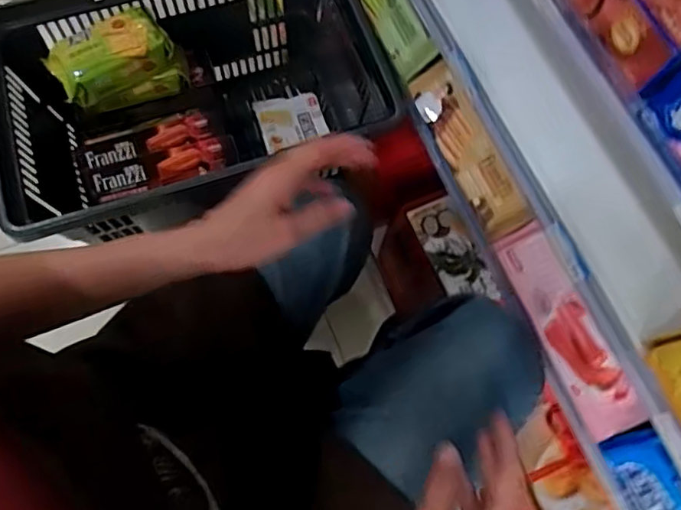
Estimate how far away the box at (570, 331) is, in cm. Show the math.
Endpoints: (511, 234), (623, 432)
Actual size ≈ 23.0 cm
Apparent size = √((623 − 511)² + (432 − 234)²) = 227 px
Focal length ≈ 590 px
Depth = focal length × actual size / apparent size = 590 × 23.0 / 227 = 59.8 cm
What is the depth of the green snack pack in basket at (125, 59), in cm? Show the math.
Endpoints: (68, 99), (176, 45)
Actual size ≈ 16.2 cm
Apparent size = √((176 − 68)² + (99 − 45)²) = 121 px
Depth = focal length × actual size / apparent size = 590 × 16.2 / 121 = 79.0 cm
